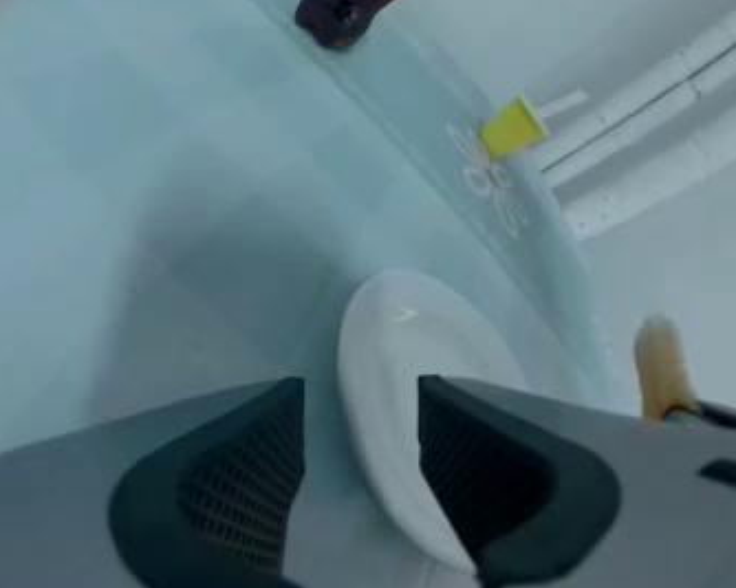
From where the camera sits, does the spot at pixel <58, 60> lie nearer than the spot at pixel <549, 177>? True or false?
true
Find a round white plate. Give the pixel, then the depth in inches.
<406, 340>, 6.3 inches
